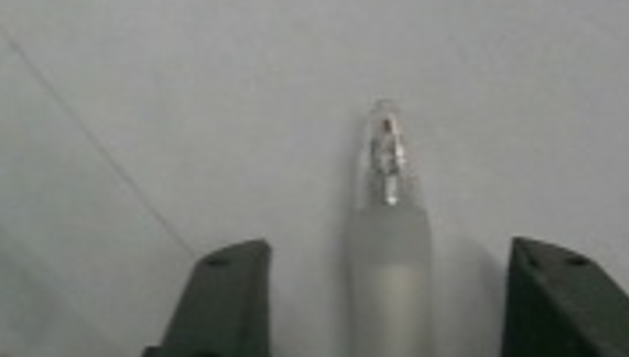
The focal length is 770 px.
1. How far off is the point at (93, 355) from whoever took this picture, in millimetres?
111
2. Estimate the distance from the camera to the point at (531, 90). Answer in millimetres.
119
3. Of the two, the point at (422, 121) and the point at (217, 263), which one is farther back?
point at (422, 121)
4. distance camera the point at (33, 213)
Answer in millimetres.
116
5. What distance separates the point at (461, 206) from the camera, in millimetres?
115
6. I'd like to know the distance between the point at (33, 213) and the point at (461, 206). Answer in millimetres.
64
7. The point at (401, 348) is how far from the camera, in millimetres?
101
